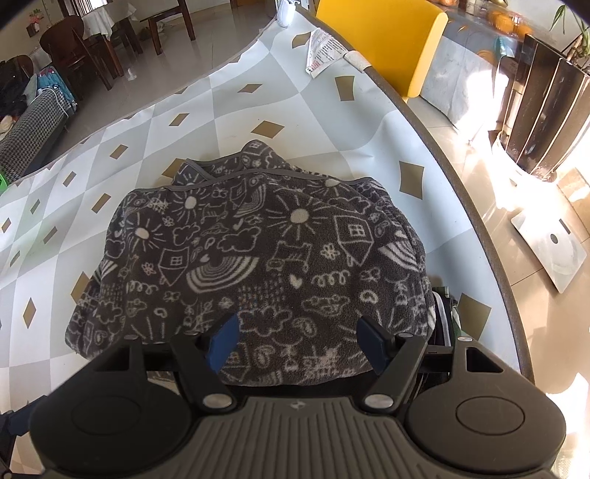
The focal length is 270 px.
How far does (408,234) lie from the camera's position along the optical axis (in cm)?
25.0

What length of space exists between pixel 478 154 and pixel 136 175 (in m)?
0.989

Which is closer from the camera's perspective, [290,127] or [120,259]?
[120,259]

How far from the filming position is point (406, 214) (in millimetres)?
336

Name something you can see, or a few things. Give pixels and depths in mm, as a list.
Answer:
- garment [258,258]: 235 mm

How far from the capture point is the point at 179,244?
0.289 m

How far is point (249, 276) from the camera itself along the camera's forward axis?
227 millimetres

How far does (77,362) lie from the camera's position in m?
0.252

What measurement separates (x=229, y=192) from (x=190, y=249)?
0.261ft

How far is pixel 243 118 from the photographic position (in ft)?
1.453

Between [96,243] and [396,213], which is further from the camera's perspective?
[96,243]

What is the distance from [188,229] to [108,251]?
107 millimetres

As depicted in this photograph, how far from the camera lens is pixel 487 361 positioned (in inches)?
2.56

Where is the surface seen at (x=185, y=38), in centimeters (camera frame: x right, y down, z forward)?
(-109.4, -210.8, 188.7)

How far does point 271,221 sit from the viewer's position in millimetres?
253

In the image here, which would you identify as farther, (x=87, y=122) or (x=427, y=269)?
(x=87, y=122)

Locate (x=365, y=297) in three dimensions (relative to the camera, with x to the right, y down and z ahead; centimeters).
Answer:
(5.4, 3.4, 21.5)

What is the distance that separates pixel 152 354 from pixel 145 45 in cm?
365.9
